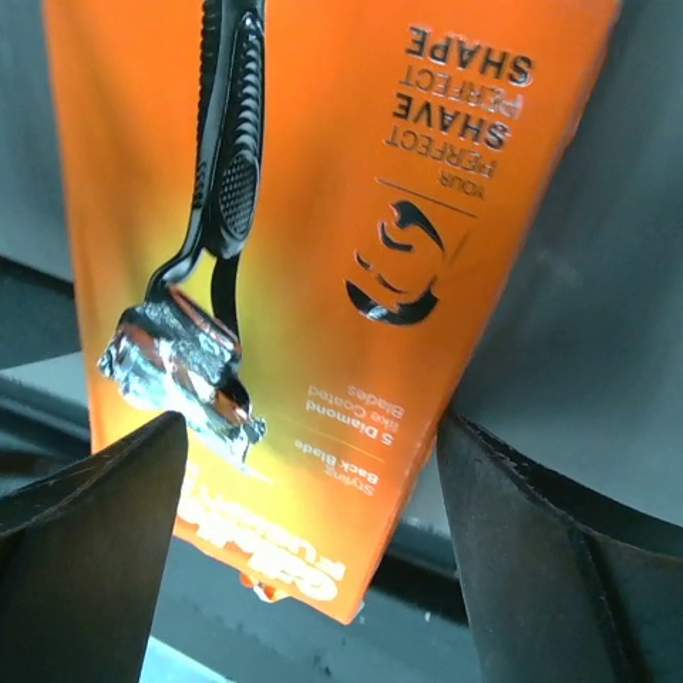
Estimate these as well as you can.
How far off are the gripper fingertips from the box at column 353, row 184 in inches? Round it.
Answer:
The box is 3 inches away.
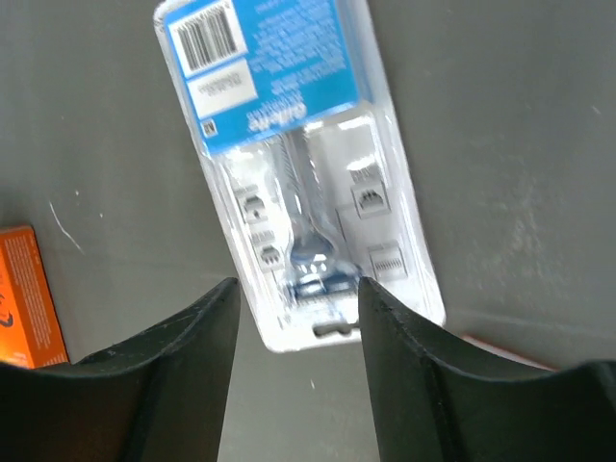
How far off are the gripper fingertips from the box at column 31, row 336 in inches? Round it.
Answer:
The box at column 31, row 336 is 8 inches away.
